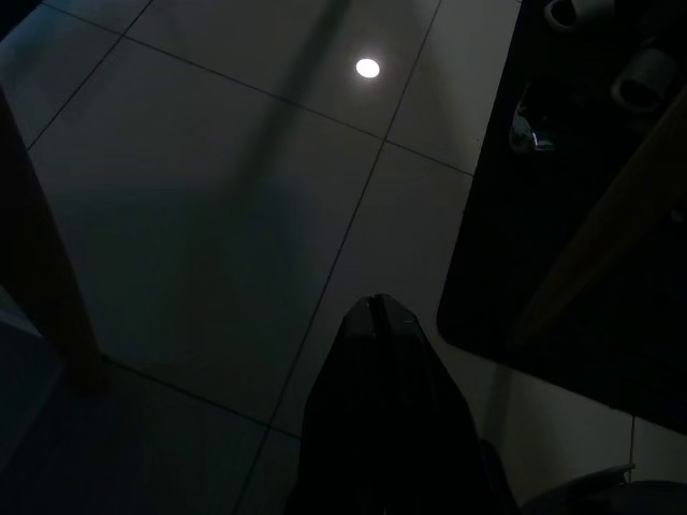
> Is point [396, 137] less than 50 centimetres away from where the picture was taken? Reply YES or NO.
NO
